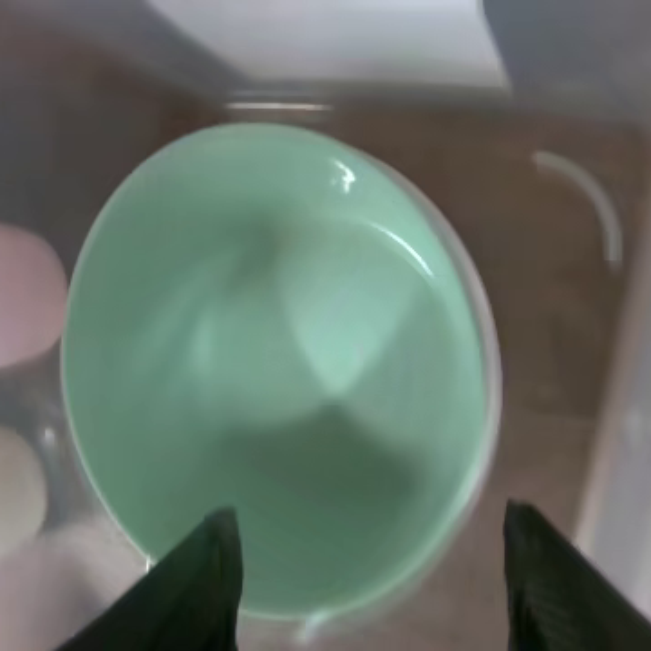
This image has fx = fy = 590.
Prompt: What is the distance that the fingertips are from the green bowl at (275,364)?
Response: 3.8 in

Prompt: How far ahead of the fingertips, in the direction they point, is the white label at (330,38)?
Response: 3.1 in

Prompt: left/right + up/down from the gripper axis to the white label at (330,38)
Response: left by 0.3 in, then up by 2.9 in

